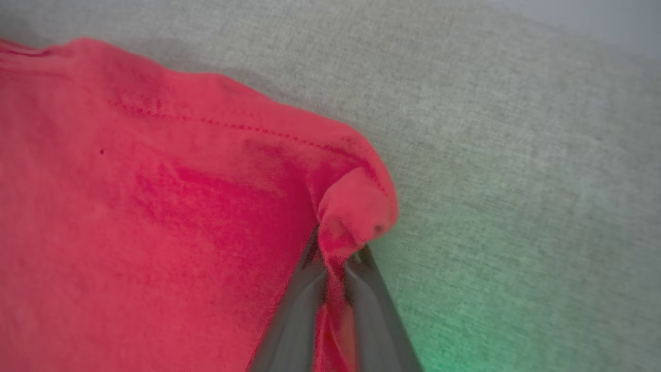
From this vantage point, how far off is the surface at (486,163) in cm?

11.9 cm

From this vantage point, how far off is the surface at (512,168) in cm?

11.8 cm

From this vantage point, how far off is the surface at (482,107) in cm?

12.4 cm

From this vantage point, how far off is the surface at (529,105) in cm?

12.3 cm

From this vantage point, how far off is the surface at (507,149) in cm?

12.1 cm

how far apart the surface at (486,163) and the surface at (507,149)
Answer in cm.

1.4 cm

